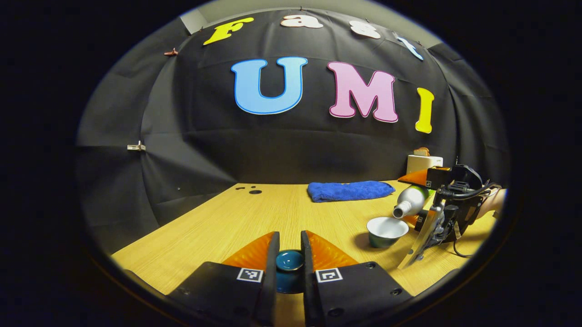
Find the depth of the table located at column 273, row 213. Answer in cm.
38.6cm

Find the depth of the white-lined teacup located at column 386, row 230. Answer in cm.
20.4cm

Find the depth of the spot at pixel column 415, row 156. Answer in cm.
56.0cm

Find the depth of the spot at pixel column 230, row 97. Answer in cm.
53.5cm

Find the depth of the spot at pixel column 250, row 264. Answer in cm.
6.7cm

